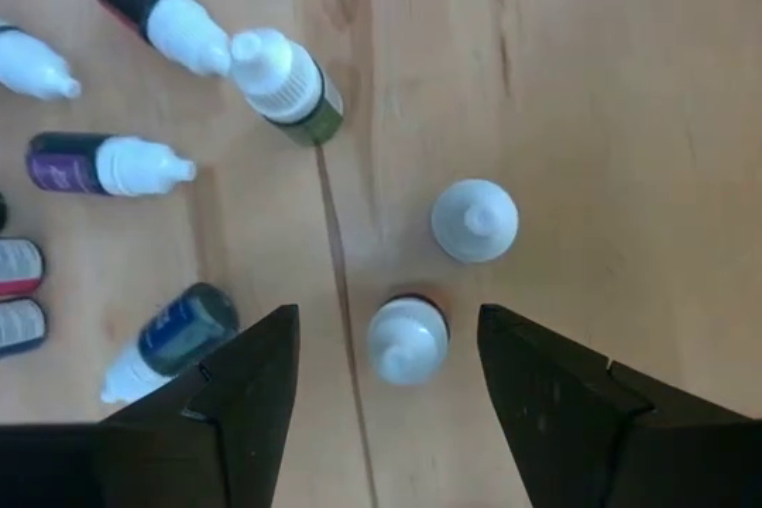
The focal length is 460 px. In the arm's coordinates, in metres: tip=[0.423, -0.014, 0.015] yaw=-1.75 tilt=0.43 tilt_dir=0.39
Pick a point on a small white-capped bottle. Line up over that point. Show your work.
Small white-capped bottle: pixel (7, 55)
Spot straight below the gripper: (397, 329)
Gap right in the image ≈ -0.117 m
Gap up in the image ≈ 0.076 m
Image right, in the arm's axes = (cos(yaw), sin(yaw)) = (cos(-1.75), sin(-1.75)) = (-0.178, -0.984)
Image up, in the arm's axes = (-sin(yaw), cos(yaw)) = (0.984, -0.178)
Move = gap right × image right + gap up × image up = -0.117 × (-0.178, -0.984) + 0.076 × (0.984, -0.178) = (0.096, 0.102) m
New position = tip + move = (0.423, -0.014) + (0.096, 0.102) = (0.519, 0.088) m
Distance to move = √(0.096² + 0.102²) = 0.140 m
Lined up already (within 0.02 m)? 0.140 ≥ 0.02, so no
